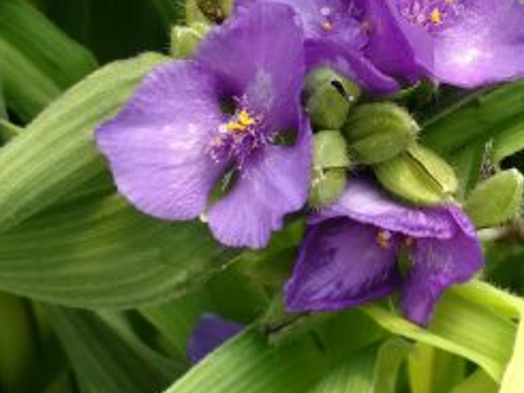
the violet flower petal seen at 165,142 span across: 2 centimeters
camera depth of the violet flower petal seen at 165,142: 27 centimeters
